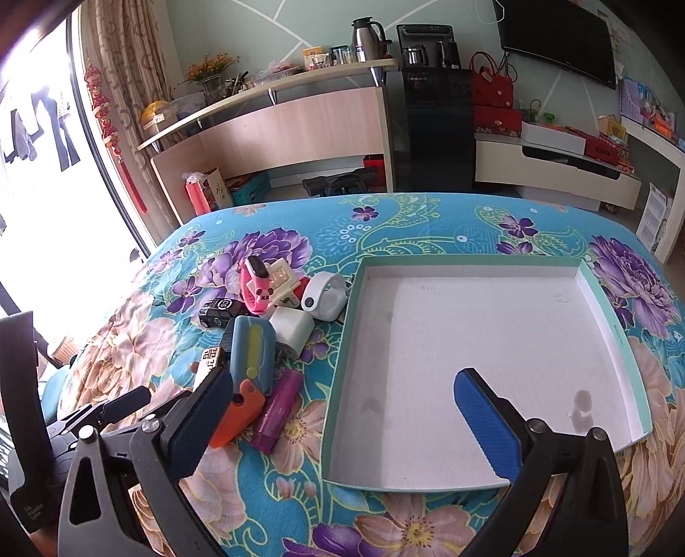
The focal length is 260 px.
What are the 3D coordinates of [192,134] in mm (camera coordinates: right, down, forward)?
(-1025, -1105, 1350)

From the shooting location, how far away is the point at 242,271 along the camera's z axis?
0.953 ft

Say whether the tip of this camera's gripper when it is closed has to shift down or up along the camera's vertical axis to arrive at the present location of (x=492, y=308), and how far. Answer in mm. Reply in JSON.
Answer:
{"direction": "up", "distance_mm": 22}

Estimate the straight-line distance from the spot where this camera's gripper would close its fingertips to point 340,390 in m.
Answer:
0.080

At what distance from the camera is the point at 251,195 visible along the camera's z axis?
1564 millimetres

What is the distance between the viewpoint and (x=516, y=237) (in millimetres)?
315

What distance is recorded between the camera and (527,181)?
1.049 m

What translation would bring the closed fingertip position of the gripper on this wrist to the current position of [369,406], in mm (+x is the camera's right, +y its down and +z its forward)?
(22, 55, 73)

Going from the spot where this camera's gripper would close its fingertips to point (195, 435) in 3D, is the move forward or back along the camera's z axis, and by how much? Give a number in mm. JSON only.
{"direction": "back", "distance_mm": 60}

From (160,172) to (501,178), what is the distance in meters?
1.869

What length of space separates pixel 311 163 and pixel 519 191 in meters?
1.336

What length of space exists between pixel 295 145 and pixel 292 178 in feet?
1.171

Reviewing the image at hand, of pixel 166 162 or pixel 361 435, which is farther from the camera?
pixel 166 162

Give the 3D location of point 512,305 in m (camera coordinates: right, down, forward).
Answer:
(0.186, 0.011, 0.241)

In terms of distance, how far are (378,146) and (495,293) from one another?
1.321 metres

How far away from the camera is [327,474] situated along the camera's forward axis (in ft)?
0.498

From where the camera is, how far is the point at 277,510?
147 millimetres

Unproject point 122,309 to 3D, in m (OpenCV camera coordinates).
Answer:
(-0.386, 0.027, 0.344)

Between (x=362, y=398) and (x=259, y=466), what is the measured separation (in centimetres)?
10.7

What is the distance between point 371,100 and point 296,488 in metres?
1.503

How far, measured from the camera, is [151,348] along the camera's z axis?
287 millimetres

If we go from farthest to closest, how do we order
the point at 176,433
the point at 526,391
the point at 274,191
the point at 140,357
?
the point at 274,191 → the point at 140,357 → the point at 526,391 → the point at 176,433

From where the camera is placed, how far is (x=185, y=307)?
340mm

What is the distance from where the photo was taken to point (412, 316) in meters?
0.260

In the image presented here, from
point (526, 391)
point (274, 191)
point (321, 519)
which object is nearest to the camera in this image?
point (321, 519)

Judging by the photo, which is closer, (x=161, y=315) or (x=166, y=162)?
(x=161, y=315)

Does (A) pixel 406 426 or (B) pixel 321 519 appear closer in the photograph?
(B) pixel 321 519
